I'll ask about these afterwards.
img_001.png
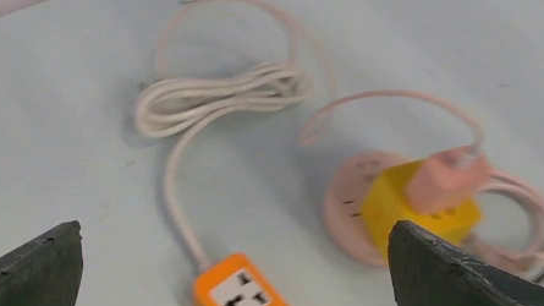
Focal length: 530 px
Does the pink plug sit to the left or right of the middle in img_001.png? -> right
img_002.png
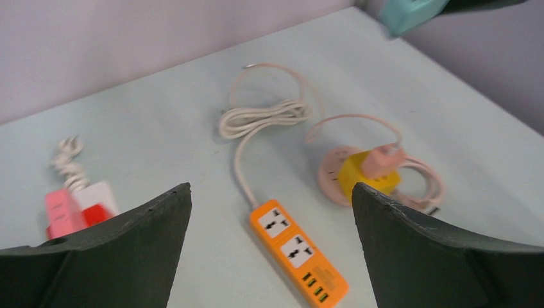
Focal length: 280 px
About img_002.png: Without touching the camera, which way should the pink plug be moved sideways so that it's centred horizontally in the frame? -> left
